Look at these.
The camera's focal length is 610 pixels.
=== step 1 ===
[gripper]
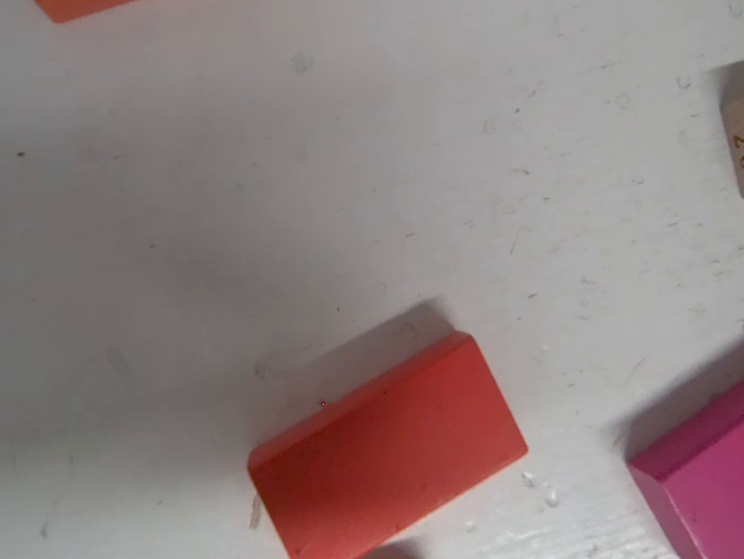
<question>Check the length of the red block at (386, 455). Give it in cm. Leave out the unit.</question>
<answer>6.0</answer>
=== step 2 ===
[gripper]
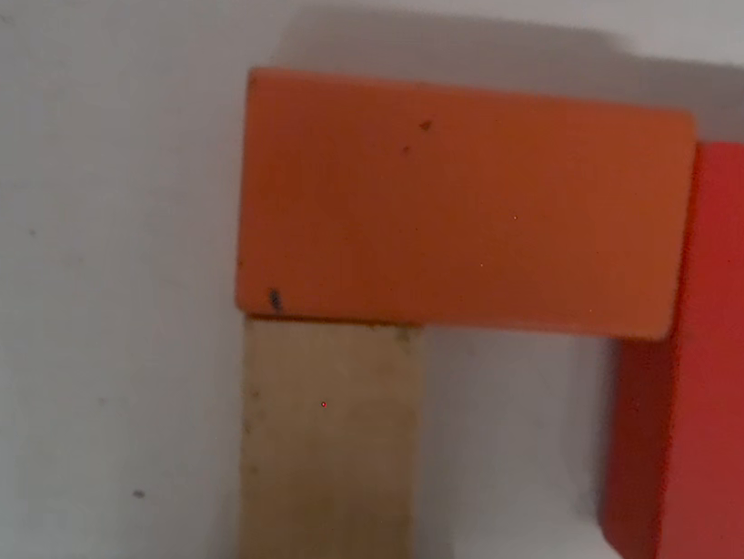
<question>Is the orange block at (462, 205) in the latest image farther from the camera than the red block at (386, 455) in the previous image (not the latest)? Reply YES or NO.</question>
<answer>NO</answer>
